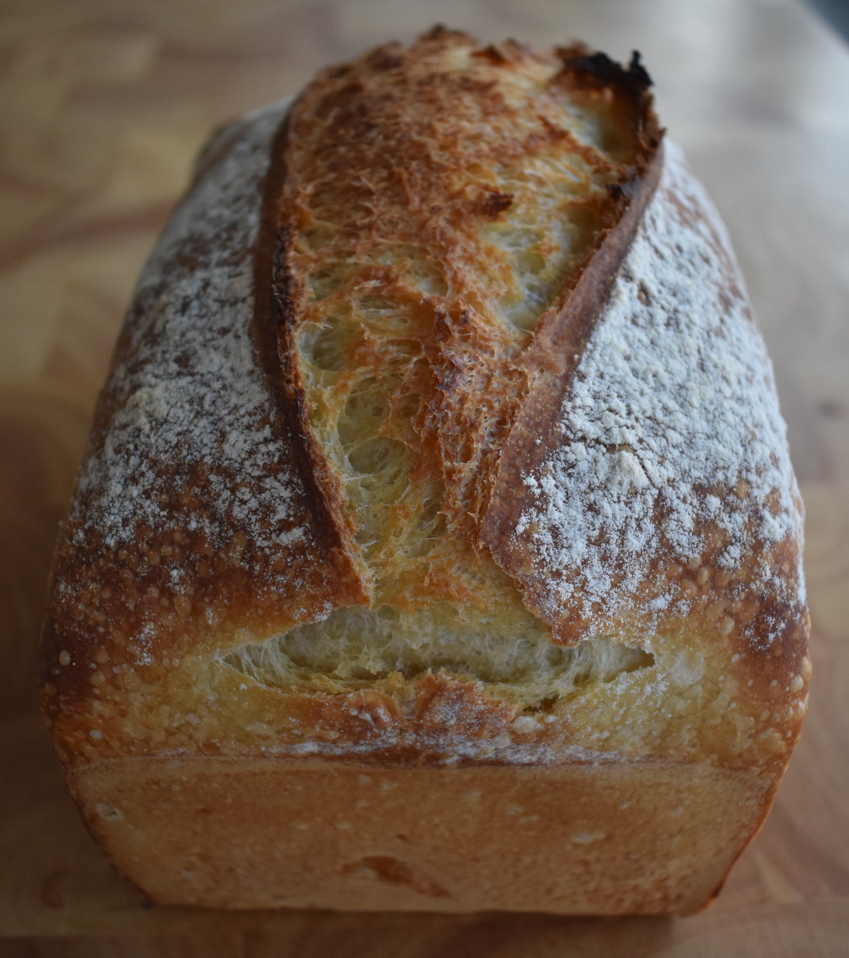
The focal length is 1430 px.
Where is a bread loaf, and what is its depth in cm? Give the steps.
Pixel: (432, 512)
Edge pixels: (385, 907), (492, 49)
Span in the image = √((492 − 385)² + (907 − 49)²) = 865 px
Physical span ≈ 16.0 cm
Depth = focal length × physical span / span in the image = 1430 × 16.0 / 865 = 26.5 cm
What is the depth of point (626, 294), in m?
0.276
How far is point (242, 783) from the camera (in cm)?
26.5
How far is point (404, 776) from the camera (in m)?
0.262
